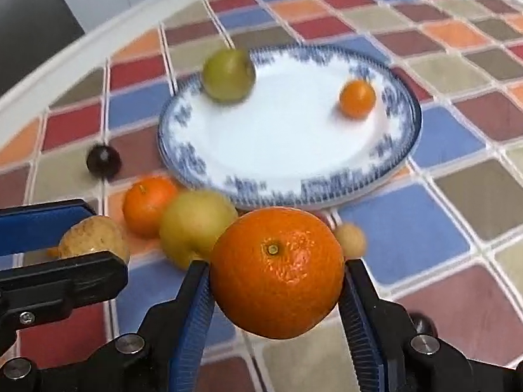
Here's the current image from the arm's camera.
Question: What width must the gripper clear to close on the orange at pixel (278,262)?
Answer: 3.8 cm

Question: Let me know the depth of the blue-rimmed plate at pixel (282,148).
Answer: 30.0 cm

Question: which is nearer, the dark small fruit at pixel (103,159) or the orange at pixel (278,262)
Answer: the orange

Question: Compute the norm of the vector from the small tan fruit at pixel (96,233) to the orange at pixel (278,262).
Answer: 6.4 cm

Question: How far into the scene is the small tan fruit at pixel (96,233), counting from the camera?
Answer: 12.0 cm

